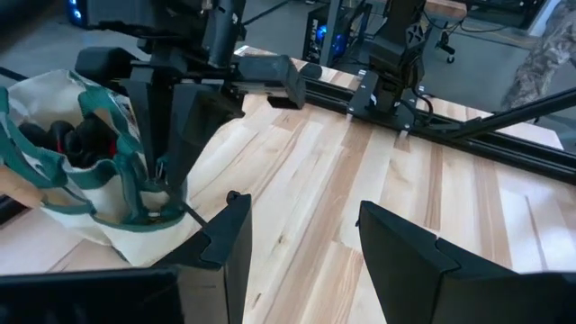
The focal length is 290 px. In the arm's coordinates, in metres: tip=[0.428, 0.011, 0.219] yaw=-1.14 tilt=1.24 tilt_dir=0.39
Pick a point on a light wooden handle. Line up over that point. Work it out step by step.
Light wooden handle: at (16, 188)
Where the gripper would land: below the image
Error right in the image ~ -0.217 m
Error up in the image ~ 0.093 m
Image right, in the arm's axes = (cos(yaw), sin(yaw)) = (cos(-1.14), sin(-1.14)) = (0.418, -0.909)
Image up, in the arm's axes = (-sin(yaw), cos(yaw)) = (0.909, 0.418)
Move = error right * image right + error up * image up = -0.217 * (0.418, -0.909) + 0.093 * (0.909, 0.418) = (-0.006, 0.236) m
Goal = tip + move = (0.428, 0.011) + (-0.006, 0.236) = (0.422, 0.247) m
Length of the move = sqrt((-0.006)**2 + 0.236**2) = 0.236 m
Lined up before the move (within 0.02 m)? 0.236 >= 0.02, so no
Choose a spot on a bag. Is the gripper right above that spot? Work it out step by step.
Bag: at (103, 202)
Where the gripper would land: below the image
Error right in the image ~ -0.155 m
Error up in the image ~ 0.094 m
Image right, in the arm's axes = (cos(yaw), sin(yaw)) = (cos(-1.14), sin(-1.14)) = (0.418, -0.909)
Image up, in the arm's axes = (-sin(yaw), cos(yaw)) = (0.909, 0.418)
Move = error right * image right + error up * image up = -0.155 * (0.418, -0.909) + 0.094 * (0.909, 0.418) = (0.021, 0.180) m
Goal = tip + move = (0.428, 0.011) + (0.021, 0.180) = (0.449, 0.191) m
Length of the move = sqrt(0.021**2 + 0.180**2) = 0.181 m
Lined up (within 0.02 m)? 0.181 >= 0.02, so no
